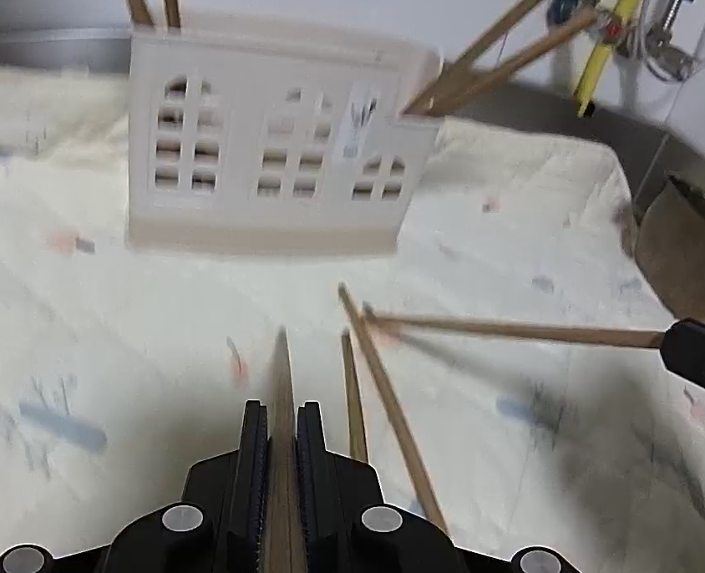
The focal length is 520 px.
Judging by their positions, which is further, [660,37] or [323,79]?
[660,37]

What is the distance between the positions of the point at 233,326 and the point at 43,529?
0.153m

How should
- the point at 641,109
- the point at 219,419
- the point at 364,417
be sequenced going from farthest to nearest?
1. the point at 641,109
2. the point at 364,417
3. the point at 219,419

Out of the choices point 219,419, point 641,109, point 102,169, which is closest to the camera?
point 219,419

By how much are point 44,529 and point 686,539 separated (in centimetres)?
34.7

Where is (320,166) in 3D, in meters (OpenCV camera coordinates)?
(-0.018, -0.071, 0.301)

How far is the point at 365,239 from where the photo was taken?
0.355 m

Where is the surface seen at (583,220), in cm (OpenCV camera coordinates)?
(25.4, -7.0, 52.1)

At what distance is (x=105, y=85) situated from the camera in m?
0.305

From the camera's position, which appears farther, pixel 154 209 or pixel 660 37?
pixel 660 37

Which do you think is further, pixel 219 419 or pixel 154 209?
pixel 154 209

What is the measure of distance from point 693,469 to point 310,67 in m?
0.358

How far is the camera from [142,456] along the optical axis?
207mm

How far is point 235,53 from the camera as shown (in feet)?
0.781

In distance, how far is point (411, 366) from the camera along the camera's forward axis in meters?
0.295

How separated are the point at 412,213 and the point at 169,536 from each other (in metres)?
0.376

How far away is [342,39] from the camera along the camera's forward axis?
1.015 feet

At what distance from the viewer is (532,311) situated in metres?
0.369

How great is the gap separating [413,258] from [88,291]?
0.226 metres

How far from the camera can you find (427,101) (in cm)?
29.2

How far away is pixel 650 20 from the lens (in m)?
0.444

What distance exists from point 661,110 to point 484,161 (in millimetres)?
332

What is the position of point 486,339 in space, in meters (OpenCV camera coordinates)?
(0.089, 0.034, 0.331)
